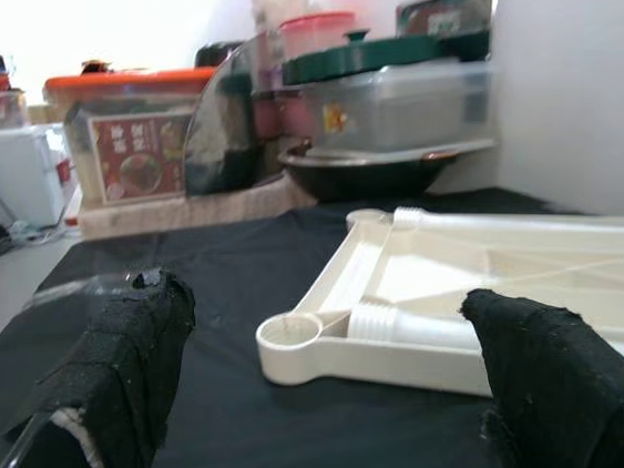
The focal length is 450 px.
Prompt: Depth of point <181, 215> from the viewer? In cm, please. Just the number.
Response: 101.2

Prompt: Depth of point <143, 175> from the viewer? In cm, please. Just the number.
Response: 100.2

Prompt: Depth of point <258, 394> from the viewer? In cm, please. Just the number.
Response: 34.7

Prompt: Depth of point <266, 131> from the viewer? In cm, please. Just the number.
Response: 113.7

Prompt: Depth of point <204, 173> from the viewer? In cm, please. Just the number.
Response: 102.3

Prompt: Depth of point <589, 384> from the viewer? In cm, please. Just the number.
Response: 6.6

